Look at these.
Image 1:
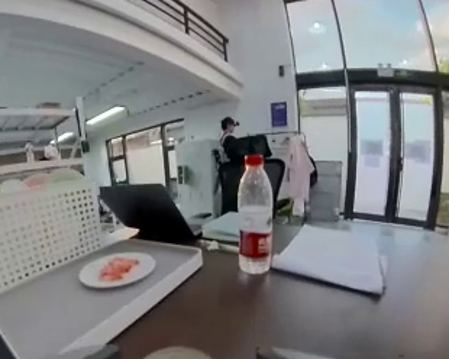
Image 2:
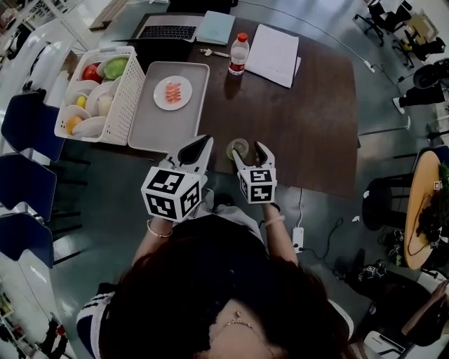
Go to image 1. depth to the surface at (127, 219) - 65.1 cm.
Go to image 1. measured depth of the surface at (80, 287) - 29.8 cm.
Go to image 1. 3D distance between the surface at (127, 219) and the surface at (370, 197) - 411.1 cm.
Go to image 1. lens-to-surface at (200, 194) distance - 421.8 cm.
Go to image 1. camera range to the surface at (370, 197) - 360.8 cm.
